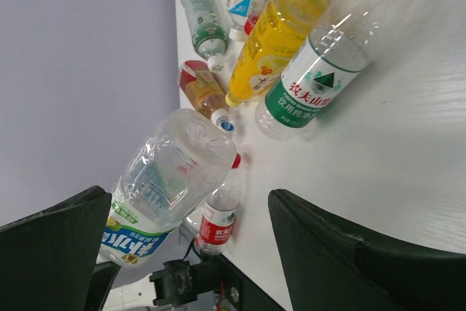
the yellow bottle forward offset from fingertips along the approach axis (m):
0.213
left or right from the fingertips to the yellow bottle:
right
